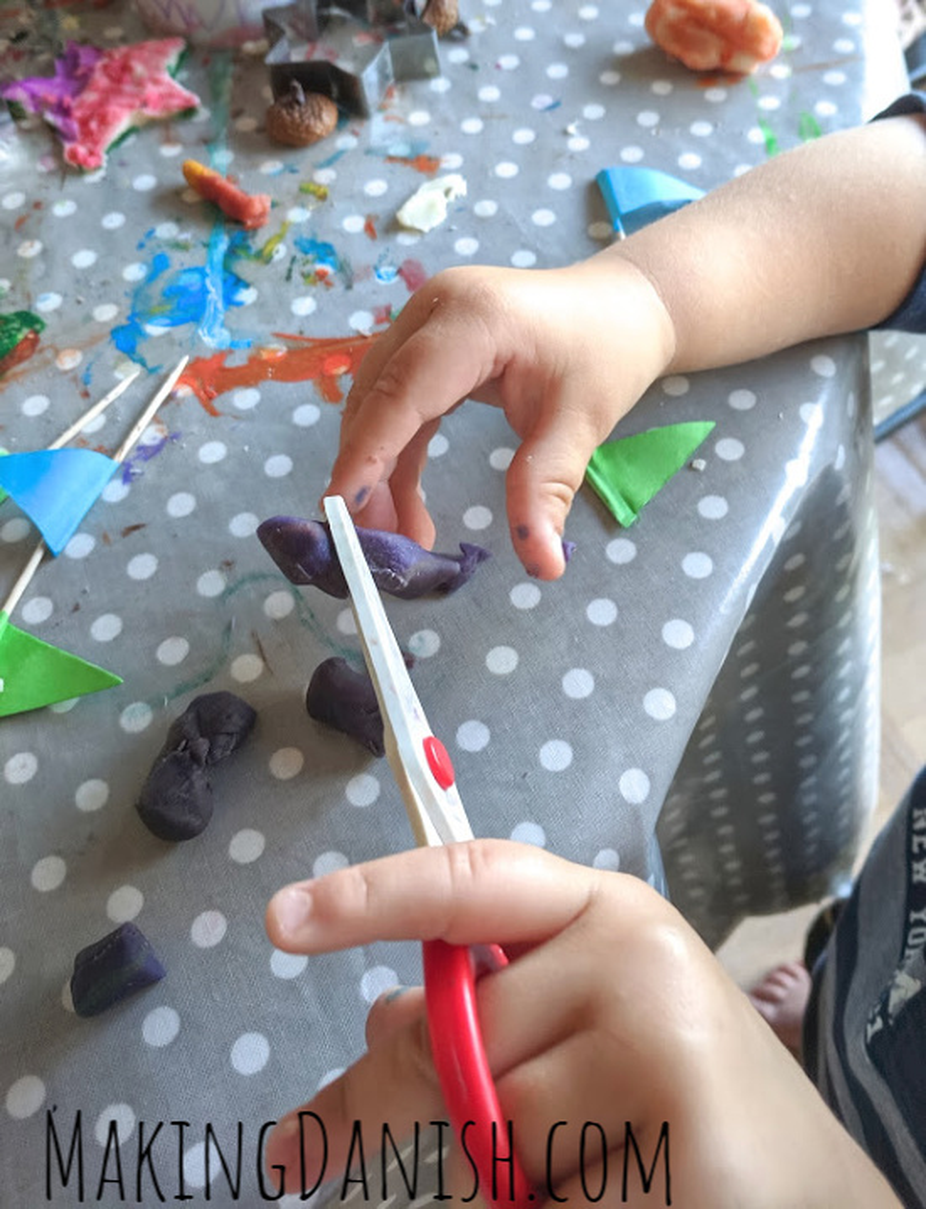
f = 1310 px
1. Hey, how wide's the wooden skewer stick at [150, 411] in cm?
0.3 cm
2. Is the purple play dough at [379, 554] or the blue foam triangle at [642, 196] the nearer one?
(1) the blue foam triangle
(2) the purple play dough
2
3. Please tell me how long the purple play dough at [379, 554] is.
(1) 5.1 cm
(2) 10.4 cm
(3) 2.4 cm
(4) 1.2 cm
1
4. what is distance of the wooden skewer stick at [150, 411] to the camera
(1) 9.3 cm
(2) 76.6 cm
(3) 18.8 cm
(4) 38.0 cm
4
